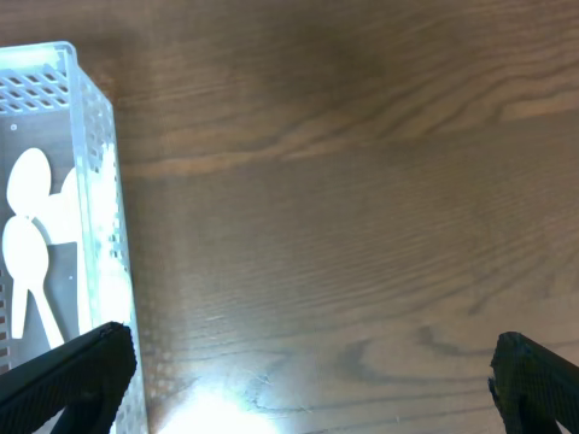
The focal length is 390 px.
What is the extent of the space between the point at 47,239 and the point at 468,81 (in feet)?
1.407

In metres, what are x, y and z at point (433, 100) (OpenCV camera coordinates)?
(0.144, -0.116, 0.382)

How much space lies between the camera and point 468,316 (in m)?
0.362

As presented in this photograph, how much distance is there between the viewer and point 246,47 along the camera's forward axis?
0.386m

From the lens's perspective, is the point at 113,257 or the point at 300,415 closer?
the point at 113,257

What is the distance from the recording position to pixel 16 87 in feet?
1.077

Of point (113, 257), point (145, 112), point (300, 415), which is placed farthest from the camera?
point (145, 112)

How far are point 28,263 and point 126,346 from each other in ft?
1.039

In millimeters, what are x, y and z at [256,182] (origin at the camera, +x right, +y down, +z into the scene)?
(-31, -32, 373)

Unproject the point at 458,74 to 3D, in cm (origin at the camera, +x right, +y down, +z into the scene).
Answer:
(17.2, -14.5, 38.6)

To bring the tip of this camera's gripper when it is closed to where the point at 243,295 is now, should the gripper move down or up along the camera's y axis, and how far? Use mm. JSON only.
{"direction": "down", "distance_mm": 38}

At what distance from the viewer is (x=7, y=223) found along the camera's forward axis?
1.170 ft

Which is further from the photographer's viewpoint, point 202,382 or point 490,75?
point 490,75

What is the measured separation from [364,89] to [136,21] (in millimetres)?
233

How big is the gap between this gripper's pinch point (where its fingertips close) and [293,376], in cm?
28.4

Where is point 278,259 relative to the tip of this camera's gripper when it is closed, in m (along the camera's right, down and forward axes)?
(-0.015, 0.005, 0.271)

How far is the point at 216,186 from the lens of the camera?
0.373 meters

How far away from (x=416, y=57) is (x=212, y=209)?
0.253 meters

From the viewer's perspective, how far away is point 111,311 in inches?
11.95

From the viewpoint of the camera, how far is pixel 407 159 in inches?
14.82

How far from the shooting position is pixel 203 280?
0.364m

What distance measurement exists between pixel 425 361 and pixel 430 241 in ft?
0.366

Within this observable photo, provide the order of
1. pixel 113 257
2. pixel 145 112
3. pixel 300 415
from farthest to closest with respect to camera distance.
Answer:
pixel 145 112, pixel 300 415, pixel 113 257

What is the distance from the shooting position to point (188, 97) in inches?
14.99

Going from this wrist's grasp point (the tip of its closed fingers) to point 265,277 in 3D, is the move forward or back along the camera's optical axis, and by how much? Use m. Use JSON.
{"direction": "forward", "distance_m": 0.270}

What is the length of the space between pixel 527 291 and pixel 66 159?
0.453 metres

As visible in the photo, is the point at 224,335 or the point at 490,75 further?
the point at 490,75
